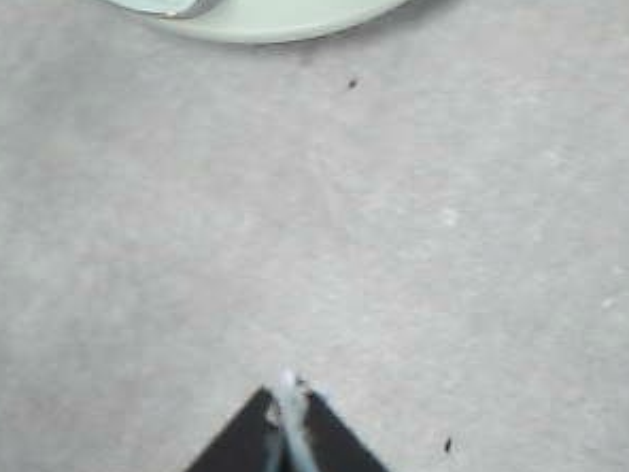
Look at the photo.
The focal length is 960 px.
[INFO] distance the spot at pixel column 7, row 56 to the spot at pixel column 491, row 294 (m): 0.249
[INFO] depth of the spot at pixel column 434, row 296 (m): 0.400
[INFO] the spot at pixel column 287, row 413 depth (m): 0.119
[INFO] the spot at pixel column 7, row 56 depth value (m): 0.449
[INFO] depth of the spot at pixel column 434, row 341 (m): 0.393
